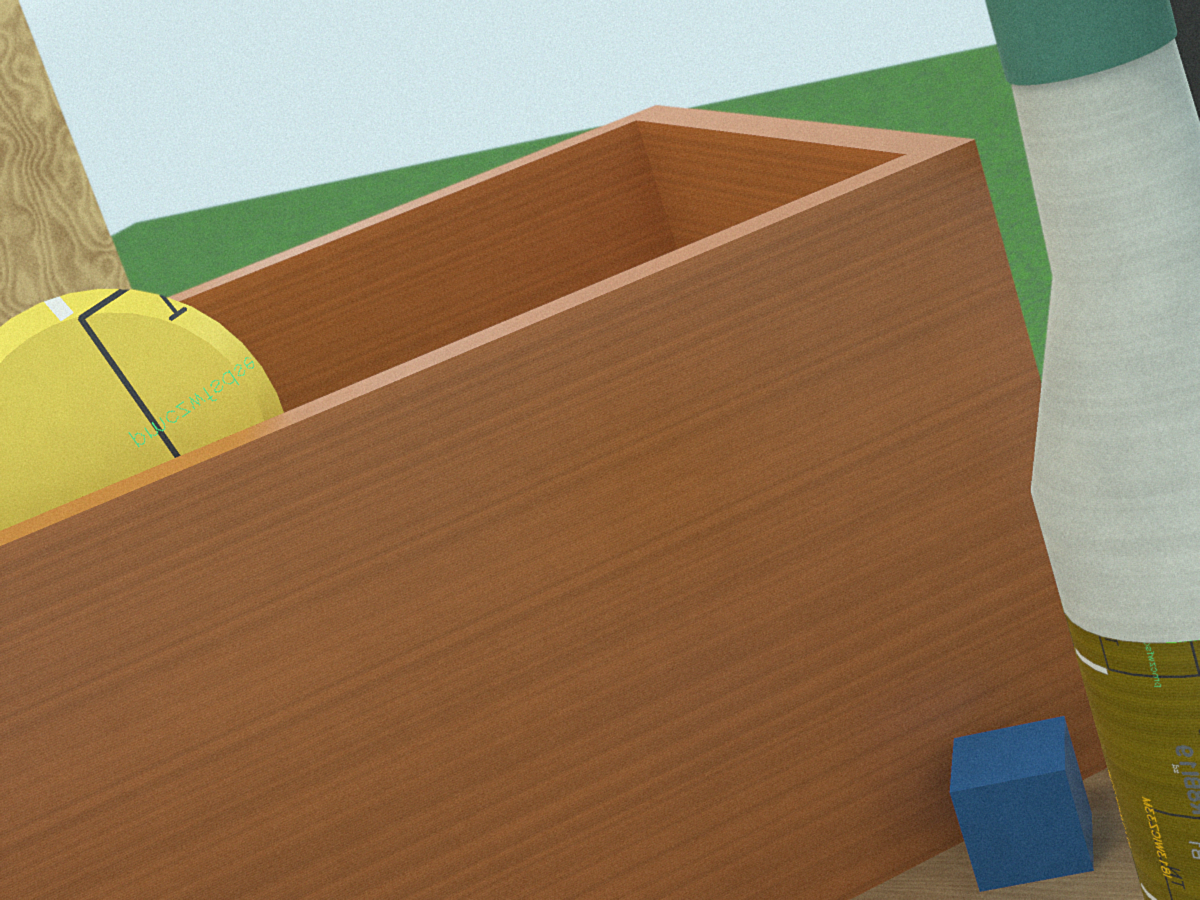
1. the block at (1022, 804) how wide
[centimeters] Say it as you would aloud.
Three centimetres
